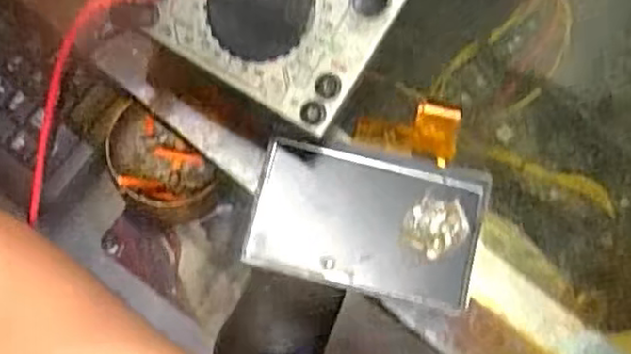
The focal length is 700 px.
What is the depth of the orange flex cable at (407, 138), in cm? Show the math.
Edge pixels: (355, 123), (456, 151)
Real size ~ 5.0 cm
Size in the image = sqrt((456 - 355)**2 + (151 - 123)**2) = 105 px
Distance = focal length * real size / size in the image = 700 * 5.0 / 105 = 33.3 cm
